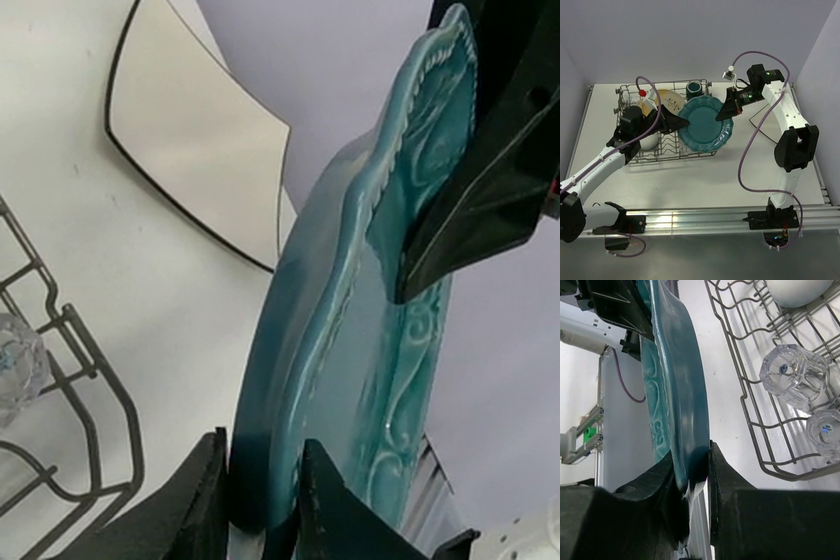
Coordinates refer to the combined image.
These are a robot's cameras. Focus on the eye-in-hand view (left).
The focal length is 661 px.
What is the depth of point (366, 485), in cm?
25.4
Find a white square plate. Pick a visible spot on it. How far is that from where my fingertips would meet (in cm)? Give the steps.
Where the fingertips would meet: at (267, 449), depth ≈ 14.9 cm
White square plate: at (187, 150), depth ≈ 59.2 cm
Ahead = object depth - fingertip depth = 59.2 - 14.9 = 44.3 cm
Right of the fingertips ≈ -9.0 cm
Down from the fingertips ≈ -21.7 cm
Distance = sqrt(ahead^2 + right^2 + down^2) = sqrt(44.3^2 + (-9.0)^2 + (-21.7)^2) = 50.1 cm
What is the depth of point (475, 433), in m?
0.81
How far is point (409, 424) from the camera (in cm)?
27.3
